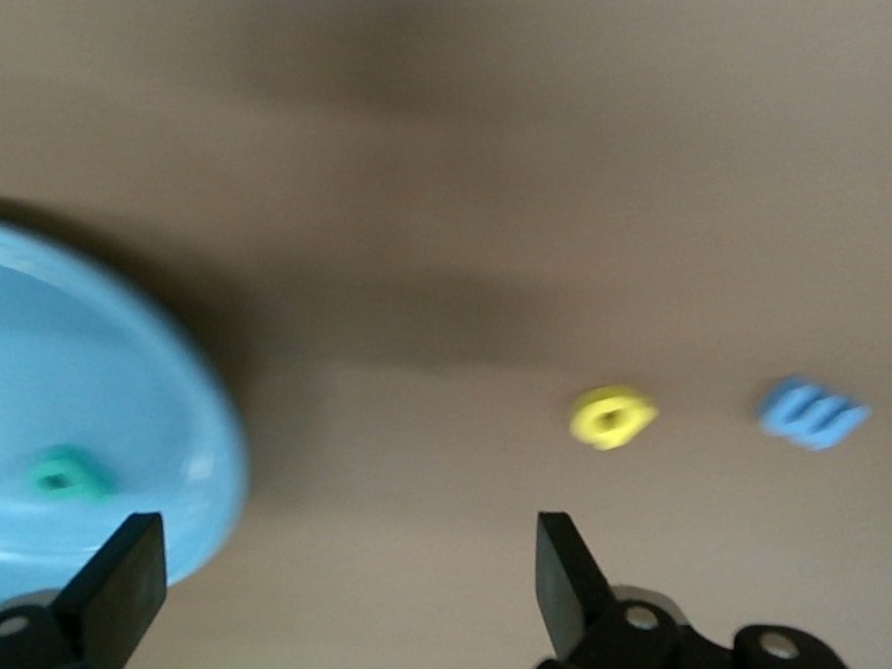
**What's the offset between my fingertips and the blue plate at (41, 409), per axis of my own frame? Roughly is fine.**
Left 13 centimeters; up 1 centimeter; forward 8 centimeters.

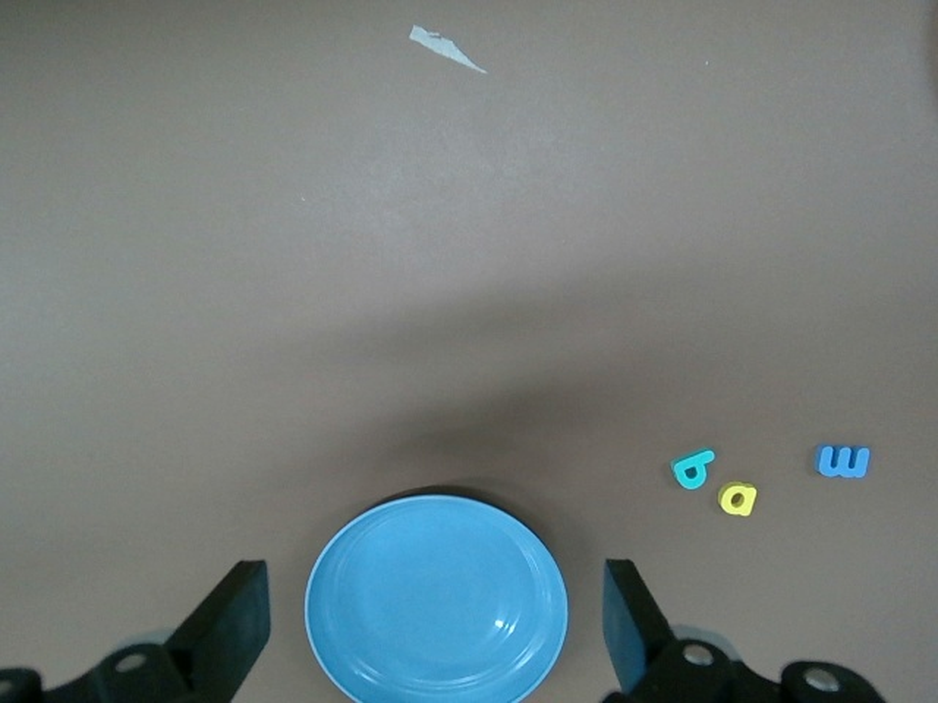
**What's the offset between my fingertips and the blue plate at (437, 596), per axis of my own frame? Roughly is fine.**
Left 2 centimeters; down 15 centimeters; forward 27 centimeters.

